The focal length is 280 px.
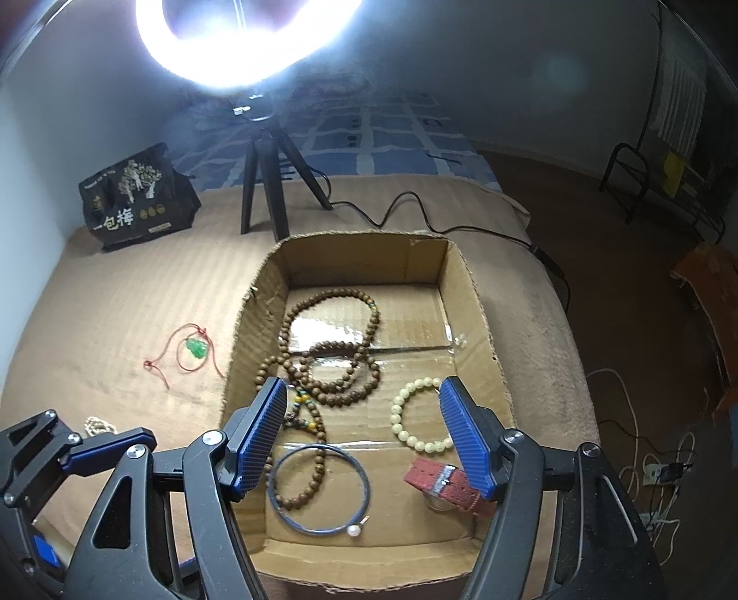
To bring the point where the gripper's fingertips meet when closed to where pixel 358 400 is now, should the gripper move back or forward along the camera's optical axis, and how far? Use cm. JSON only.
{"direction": "forward", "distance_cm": 8.9}

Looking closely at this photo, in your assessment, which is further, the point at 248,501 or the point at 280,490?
the point at 280,490

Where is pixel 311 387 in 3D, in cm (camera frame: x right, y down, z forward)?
(-4.2, 6.4, 21.7)

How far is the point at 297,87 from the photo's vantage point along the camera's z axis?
29.68 inches

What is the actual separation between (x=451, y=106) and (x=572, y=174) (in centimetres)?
85.3

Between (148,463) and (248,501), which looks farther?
(248,501)

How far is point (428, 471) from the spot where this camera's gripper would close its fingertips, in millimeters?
69

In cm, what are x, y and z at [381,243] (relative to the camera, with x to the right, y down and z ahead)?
(1.6, -5.8, 25.6)

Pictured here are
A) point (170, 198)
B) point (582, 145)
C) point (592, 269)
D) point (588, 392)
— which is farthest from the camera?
point (582, 145)

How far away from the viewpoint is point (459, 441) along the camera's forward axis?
3.48 inches

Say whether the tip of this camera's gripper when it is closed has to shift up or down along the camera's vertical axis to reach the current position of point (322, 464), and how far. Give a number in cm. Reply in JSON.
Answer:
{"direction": "down", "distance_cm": 7.7}

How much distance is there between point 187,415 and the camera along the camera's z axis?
211 mm

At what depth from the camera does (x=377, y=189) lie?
16.48 inches

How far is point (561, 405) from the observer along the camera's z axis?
8.14 inches

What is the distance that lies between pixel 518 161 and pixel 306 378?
1655mm

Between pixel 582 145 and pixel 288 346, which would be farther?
pixel 582 145

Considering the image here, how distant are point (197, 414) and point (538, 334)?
1.125 ft

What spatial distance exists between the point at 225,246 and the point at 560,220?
3.955 feet

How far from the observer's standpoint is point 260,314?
0.743ft

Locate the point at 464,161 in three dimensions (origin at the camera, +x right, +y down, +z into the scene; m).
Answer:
(0.214, -0.307, 0.520)

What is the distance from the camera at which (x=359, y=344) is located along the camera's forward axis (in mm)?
237

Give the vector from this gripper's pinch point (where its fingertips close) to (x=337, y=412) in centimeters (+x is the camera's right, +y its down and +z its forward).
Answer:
(-2.2, 4.7, 8.3)

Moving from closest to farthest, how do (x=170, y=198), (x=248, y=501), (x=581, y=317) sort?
(x=248, y=501) → (x=170, y=198) → (x=581, y=317)

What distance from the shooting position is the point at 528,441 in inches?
2.66

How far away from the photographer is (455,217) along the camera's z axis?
1.217 feet

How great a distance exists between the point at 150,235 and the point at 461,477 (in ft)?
1.754

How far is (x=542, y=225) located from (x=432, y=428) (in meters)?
1.034
